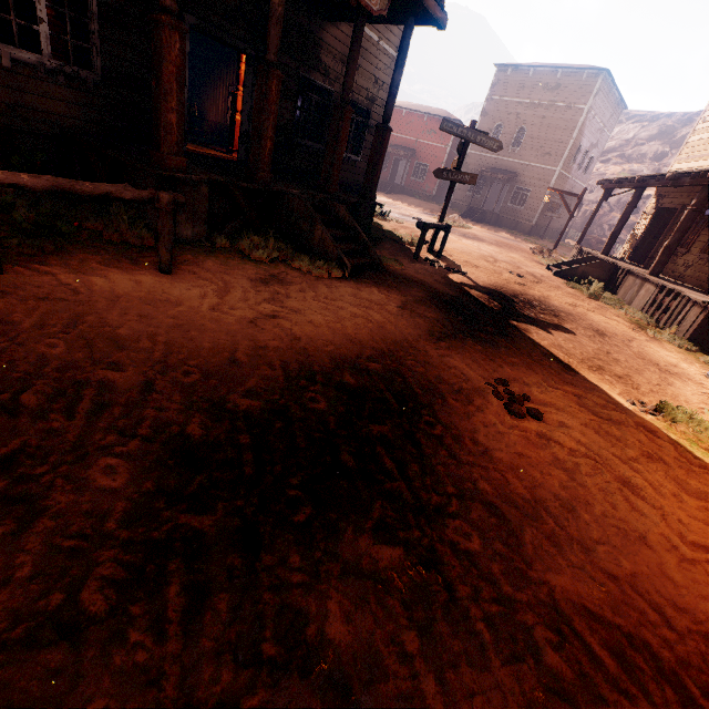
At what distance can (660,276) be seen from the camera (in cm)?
1138

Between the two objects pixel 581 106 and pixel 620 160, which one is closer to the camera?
pixel 581 106

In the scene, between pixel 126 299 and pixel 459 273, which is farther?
pixel 459 273

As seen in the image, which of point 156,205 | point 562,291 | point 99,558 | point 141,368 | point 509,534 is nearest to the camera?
point 99,558

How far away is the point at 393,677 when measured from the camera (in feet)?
4.61

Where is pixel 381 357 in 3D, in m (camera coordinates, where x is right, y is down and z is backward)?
(0.29, 0.03, -3.82)

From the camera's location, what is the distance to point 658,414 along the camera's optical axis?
425cm

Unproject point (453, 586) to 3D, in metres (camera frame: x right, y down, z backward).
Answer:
(0.50, 1.18, -1.80)

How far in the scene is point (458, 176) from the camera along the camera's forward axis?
31.1 feet

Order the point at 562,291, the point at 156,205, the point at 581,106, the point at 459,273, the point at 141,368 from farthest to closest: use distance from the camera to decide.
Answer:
the point at 581,106, the point at 562,291, the point at 459,273, the point at 156,205, the point at 141,368

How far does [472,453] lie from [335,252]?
4.54 metres

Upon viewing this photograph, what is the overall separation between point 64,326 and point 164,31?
12.7 feet

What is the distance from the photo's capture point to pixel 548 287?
411 inches

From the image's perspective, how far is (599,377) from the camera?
4930 mm

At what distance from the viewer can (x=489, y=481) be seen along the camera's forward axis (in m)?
2.55

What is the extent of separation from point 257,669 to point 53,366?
2333 millimetres

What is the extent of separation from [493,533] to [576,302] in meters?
9.09

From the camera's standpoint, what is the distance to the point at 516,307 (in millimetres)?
7309

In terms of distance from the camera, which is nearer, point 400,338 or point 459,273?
point 400,338

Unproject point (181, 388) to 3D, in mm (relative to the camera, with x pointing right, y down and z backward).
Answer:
(-1269, 247, -2594)

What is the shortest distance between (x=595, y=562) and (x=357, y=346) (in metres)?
2.65

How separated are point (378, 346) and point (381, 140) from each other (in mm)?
6703

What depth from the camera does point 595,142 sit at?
2892 cm
